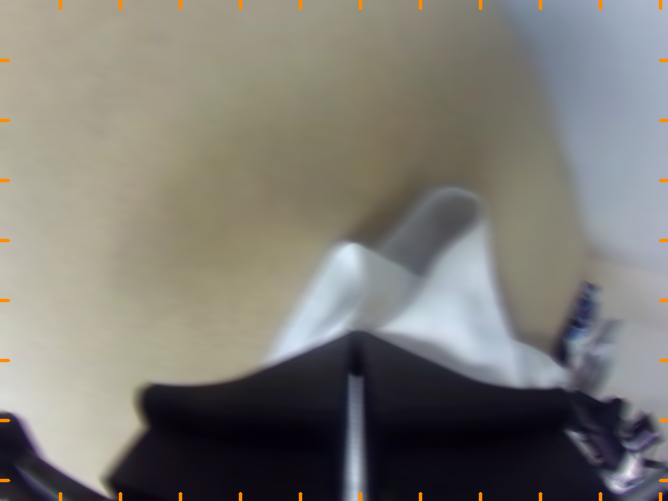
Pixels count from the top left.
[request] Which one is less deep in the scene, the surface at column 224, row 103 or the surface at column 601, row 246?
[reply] Measured from the camera, the closer of the surface at column 224, row 103 and the surface at column 601, row 246 is the surface at column 224, row 103.
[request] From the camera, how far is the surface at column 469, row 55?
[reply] The surface at column 469, row 55 has a depth from the camera of 6.6 inches.
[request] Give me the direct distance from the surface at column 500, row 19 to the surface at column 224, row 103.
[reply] Taking depth into account, the surface at column 500, row 19 and the surface at column 224, row 103 are 9.6 inches apart.
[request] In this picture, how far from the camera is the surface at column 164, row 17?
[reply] The distance between the camera and the surface at column 164, row 17 comes out to 2.9 inches.
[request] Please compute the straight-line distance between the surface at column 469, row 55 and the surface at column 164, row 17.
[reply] A straight line from the surface at column 469, row 55 to the surface at column 164, row 17 would be 7.1 inches long.
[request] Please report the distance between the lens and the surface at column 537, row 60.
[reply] The estimated depth of the surface at column 537, row 60 from the camera is 14.3 inches.
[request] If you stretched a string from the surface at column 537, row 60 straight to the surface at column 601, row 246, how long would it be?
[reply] The 3D distance between the surface at column 537, row 60 and the surface at column 601, row 246 comes to 30.3 inches.
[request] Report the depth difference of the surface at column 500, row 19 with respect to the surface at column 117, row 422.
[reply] Subtracting the depth of the surface at column 117, row 422 from that of the surface at column 500, row 19 gives 4.0 inches.
